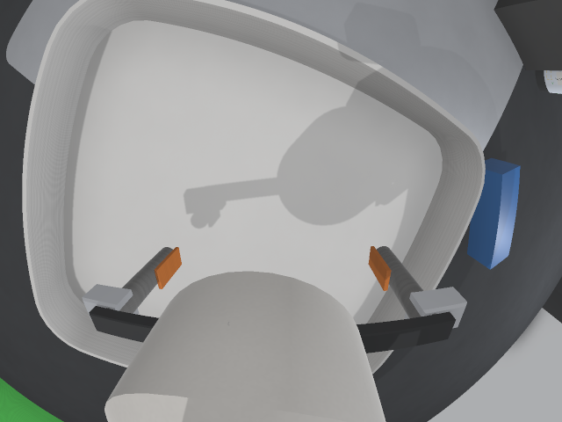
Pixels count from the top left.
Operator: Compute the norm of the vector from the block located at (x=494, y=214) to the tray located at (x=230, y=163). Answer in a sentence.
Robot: I'd say 24 cm.
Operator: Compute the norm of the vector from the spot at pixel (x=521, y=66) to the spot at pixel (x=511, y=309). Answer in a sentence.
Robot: I'd say 45 cm.
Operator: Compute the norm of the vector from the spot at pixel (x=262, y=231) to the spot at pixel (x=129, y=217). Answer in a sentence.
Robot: I'd say 10 cm.
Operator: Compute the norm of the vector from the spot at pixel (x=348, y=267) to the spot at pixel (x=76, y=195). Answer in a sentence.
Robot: I'd say 22 cm.
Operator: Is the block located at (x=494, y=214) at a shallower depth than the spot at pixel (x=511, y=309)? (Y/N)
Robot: Y
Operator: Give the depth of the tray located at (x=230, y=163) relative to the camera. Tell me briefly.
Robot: Close to 16 cm.
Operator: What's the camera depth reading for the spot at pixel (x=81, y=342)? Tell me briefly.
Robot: Around 14 cm.
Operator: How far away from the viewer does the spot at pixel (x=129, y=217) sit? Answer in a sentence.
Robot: It's roughly 16 cm from the lens.
